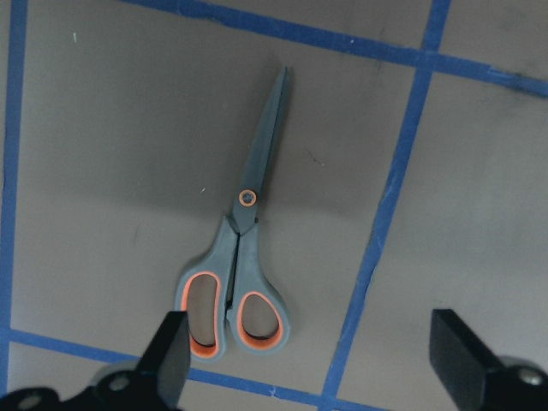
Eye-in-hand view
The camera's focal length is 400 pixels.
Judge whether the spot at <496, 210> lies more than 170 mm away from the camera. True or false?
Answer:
true
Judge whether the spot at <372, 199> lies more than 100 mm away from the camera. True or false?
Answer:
true
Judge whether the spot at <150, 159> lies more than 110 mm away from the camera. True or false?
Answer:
true
